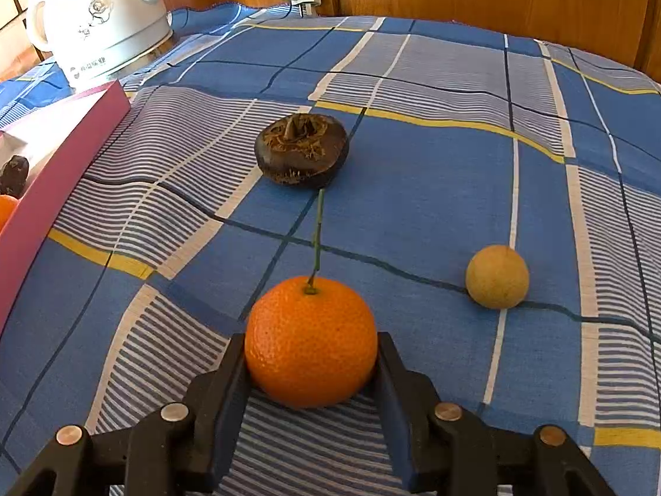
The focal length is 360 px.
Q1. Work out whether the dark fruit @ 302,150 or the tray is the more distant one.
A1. The tray.

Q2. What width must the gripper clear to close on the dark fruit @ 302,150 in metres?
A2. 0.05 meters.

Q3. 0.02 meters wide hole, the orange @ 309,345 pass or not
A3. No.

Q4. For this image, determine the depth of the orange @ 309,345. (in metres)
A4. 0.10 meters.

